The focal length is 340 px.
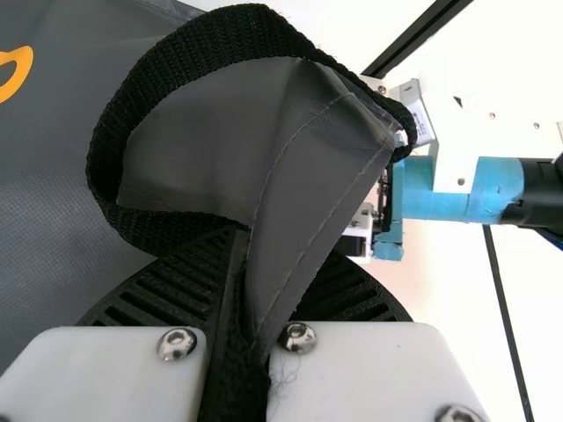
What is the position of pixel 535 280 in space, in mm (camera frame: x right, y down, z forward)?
(407, 120, 545)

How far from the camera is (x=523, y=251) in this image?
55.3cm

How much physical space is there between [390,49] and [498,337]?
1.393ft

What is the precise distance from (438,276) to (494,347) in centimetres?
13.1

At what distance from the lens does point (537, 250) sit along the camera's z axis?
0.570m

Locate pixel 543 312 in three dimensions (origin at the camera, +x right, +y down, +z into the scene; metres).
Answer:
(0.411, 0.168, 0.533)

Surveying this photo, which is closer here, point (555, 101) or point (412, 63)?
point (412, 63)

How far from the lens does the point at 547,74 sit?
540mm

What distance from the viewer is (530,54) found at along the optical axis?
1.598ft

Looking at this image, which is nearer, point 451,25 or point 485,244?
point 451,25

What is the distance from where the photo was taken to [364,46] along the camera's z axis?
0.446 meters

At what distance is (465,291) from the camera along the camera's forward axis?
1.554 ft

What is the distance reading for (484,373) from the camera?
449mm

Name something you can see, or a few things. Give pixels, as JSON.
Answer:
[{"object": "handle", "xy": [255, 30]}]

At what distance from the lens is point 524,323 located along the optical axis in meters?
0.507

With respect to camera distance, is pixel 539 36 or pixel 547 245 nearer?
pixel 539 36

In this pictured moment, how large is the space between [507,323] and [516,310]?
3.4cm

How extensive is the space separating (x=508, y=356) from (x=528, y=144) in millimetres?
397
